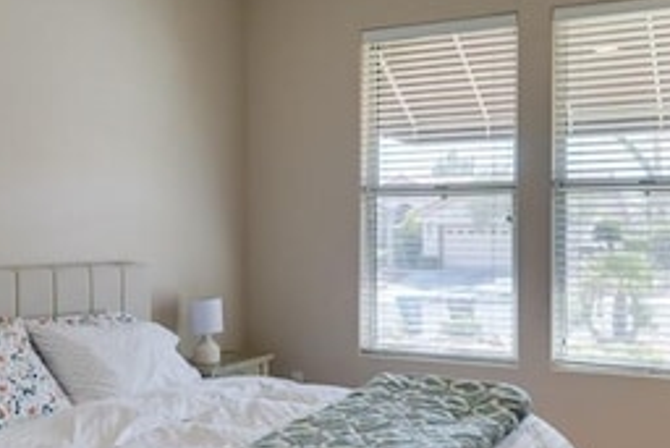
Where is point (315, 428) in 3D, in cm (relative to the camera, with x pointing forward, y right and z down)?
(216, -4, 60)

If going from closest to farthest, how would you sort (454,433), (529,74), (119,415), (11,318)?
(454,433)
(119,415)
(11,318)
(529,74)

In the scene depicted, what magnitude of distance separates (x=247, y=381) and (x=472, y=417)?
1.04 meters

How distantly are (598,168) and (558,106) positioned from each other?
38cm

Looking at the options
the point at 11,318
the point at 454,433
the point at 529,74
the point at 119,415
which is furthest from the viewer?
the point at 529,74

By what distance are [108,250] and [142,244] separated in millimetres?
218

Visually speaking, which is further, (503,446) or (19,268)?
(19,268)

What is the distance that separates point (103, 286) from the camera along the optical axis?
3419mm

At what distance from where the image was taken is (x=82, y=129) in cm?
348

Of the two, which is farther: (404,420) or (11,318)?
(11,318)

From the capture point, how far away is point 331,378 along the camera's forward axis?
416 centimetres

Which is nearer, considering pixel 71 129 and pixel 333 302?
pixel 71 129

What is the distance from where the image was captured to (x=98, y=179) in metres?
3.55

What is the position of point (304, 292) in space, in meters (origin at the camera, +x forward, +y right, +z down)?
(4.27, -0.15, 0.39)

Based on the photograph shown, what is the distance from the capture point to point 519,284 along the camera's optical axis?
3623 millimetres

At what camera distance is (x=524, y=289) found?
361 centimetres

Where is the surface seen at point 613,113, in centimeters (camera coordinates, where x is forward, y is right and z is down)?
(341, 137, -54)

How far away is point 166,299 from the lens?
3917 mm

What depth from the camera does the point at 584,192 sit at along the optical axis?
137 inches

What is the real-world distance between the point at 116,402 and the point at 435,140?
213 cm

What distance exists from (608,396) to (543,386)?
32 cm

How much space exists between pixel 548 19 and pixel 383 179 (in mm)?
1231

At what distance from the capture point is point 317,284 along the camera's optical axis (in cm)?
423
